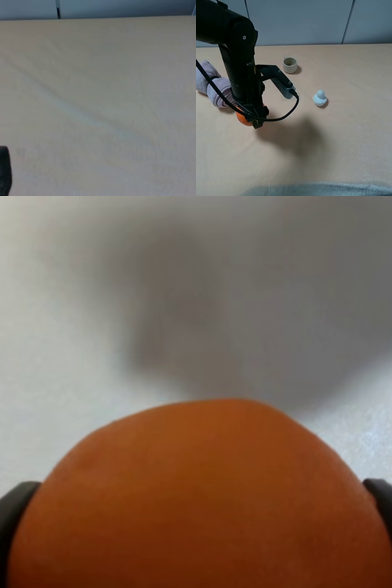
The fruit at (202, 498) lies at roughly 8.5 centimetres from the camera.
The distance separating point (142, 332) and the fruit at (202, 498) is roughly 8.6 centimetres.
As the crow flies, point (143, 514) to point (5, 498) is 4.1 centimetres.
